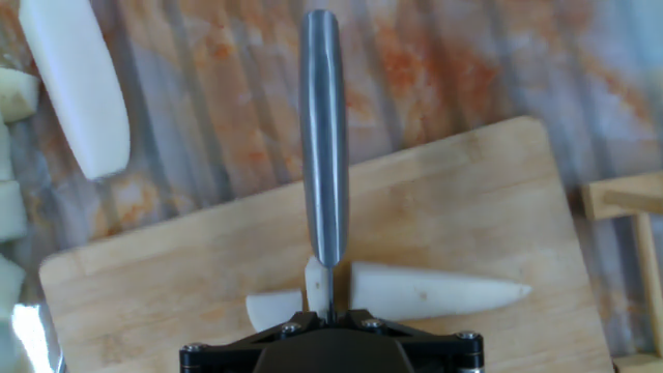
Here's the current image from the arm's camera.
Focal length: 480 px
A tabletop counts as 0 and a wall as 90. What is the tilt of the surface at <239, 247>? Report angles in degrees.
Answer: About 2 deg
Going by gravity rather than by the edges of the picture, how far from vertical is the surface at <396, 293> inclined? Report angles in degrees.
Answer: About 82 deg
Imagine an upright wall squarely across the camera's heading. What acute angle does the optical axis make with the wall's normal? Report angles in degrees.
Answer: About 84 deg
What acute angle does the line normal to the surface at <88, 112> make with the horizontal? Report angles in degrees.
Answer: About 64 deg
